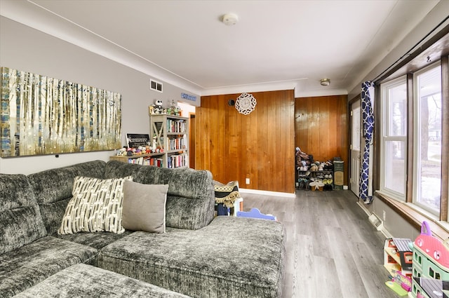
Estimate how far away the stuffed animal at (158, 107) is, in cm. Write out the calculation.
Endpoints: (158, 99), (158, 114)
Physical size ≈ 24.3 cm
Size in the image = 114 − 99 = 15 px
Focal length ≈ 210 px
Depth = focal length × physical size / size in the image = 210 × 24.3 / 15 = 340.2 cm
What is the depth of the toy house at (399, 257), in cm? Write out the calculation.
Endpoints: (393, 238), (393, 276)
Physical size ≈ 34.9 cm
Size in the image = 276 − 238 = 38 px
Depth = focal length × physical size / size in the image = 210 × 34.9 / 38 = 192.9 cm
